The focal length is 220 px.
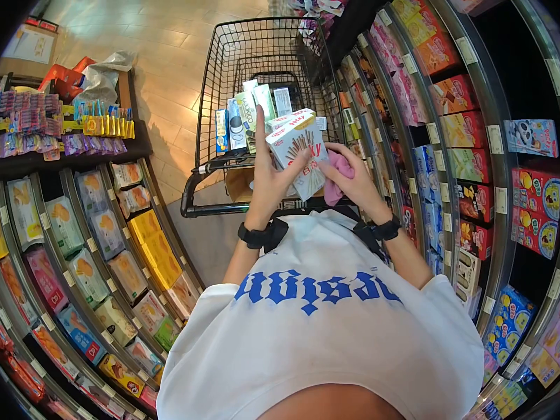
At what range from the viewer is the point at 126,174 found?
1.117 metres

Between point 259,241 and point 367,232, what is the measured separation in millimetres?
219

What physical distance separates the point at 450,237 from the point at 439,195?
0.502ft

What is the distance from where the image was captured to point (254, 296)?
0.280 meters

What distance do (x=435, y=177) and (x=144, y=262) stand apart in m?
1.508

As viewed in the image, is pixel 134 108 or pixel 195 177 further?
pixel 134 108

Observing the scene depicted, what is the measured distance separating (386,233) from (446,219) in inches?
15.74

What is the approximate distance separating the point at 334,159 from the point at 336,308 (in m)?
0.253

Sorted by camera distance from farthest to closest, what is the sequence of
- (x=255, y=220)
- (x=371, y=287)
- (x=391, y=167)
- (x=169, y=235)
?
(x=169, y=235) > (x=391, y=167) > (x=255, y=220) > (x=371, y=287)

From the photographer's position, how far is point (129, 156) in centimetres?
114.8

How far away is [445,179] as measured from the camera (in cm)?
52.9

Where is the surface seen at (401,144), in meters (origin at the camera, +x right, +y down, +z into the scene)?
(0.477, -0.265, 0.725)

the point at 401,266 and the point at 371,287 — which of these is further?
the point at 401,266

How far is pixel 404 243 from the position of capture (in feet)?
1.219

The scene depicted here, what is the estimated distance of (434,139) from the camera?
1.679ft

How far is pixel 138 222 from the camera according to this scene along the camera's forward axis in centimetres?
114.5

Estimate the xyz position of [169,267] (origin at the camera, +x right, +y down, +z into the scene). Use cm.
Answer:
(-76.2, 38.9, 129.4)

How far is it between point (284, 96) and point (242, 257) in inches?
21.07

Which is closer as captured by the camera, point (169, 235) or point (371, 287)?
point (371, 287)

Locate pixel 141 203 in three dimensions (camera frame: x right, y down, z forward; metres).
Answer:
(-0.928, -0.046, 1.224)

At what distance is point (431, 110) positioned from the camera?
0.473 m

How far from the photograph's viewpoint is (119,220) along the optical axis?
3.239 ft

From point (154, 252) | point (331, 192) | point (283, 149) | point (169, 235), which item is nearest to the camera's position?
point (283, 149)
